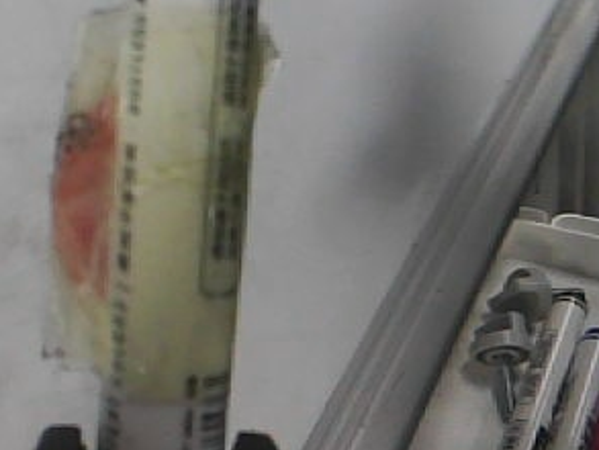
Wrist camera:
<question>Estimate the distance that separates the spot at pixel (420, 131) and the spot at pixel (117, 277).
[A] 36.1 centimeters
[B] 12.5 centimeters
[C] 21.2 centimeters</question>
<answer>C</answer>
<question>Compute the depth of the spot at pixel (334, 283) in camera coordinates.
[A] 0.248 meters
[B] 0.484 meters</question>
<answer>A</answer>
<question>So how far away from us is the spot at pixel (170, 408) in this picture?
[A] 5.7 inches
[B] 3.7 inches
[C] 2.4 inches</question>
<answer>B</answer>
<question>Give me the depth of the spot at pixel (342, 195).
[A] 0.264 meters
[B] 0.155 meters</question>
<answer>A</answer>
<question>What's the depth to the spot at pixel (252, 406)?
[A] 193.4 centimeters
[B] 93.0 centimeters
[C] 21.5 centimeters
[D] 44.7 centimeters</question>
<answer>C</answer>
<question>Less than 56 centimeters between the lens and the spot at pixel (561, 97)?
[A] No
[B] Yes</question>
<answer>B</answer>
